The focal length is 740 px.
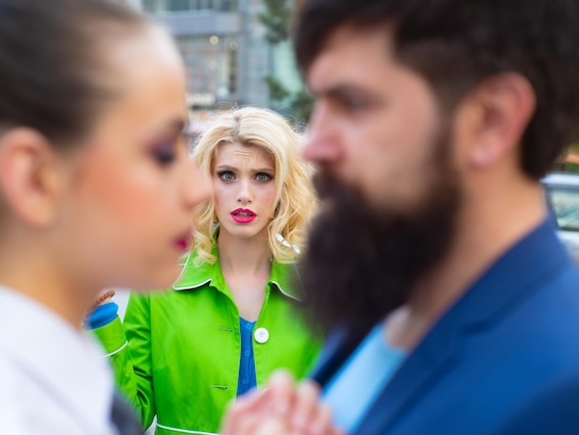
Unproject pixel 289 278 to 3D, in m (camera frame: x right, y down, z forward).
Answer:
(0.00, 0.23, 2.78)

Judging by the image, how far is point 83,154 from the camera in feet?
3.38

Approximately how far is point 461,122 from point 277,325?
65.0 inches

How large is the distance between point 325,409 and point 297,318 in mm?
400

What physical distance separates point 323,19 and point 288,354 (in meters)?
1.64

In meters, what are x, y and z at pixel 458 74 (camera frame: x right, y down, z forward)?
(0.27, -0.23, 1.18)

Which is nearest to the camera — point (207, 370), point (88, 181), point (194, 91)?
point (88, 181)

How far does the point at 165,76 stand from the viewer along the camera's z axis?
1093 millimetres

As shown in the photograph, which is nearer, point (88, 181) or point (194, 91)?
point (88, 181)

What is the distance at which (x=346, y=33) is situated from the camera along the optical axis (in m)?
1.23

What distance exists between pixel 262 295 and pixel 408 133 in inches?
68.9

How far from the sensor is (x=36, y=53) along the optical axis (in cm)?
101

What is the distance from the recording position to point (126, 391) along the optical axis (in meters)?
2.53

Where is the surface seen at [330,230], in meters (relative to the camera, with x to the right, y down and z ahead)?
(0.07, 0.02, 1.29)

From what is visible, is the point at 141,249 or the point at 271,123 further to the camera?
the point at 271,123

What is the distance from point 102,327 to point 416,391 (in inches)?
59.2

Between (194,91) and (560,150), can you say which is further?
(194,91)

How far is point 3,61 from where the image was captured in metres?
1.01

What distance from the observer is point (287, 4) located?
97.1 feet

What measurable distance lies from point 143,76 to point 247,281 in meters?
1.88

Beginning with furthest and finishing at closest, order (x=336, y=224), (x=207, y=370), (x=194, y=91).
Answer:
(x=194, y=91) → (x=207, y=370) → (x=336, y=224)

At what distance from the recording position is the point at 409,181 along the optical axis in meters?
1.21

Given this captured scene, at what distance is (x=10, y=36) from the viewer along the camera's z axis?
1.01 meters
